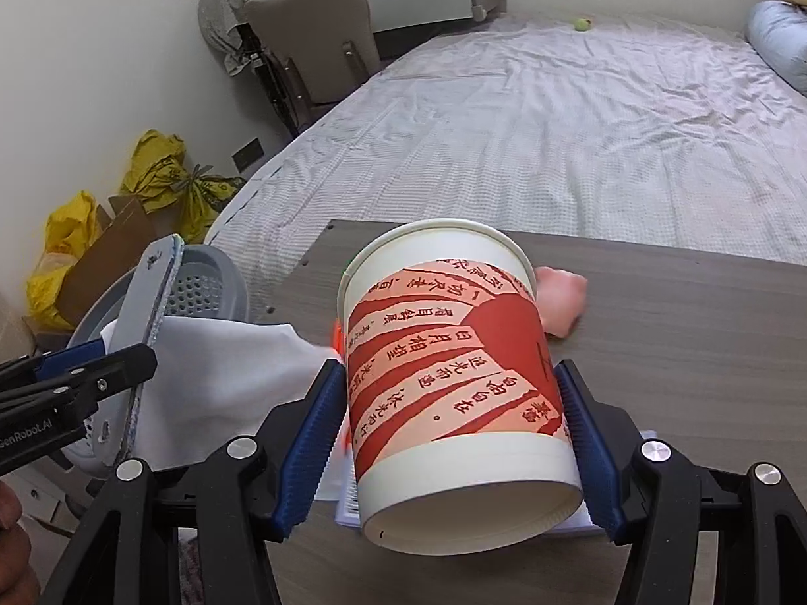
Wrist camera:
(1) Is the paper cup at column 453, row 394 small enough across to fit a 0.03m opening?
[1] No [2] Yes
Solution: [1] No
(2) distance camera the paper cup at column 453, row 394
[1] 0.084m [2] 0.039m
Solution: [1] 0.084m
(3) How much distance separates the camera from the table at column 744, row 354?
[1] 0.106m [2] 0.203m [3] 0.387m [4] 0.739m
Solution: [2] 0.203m
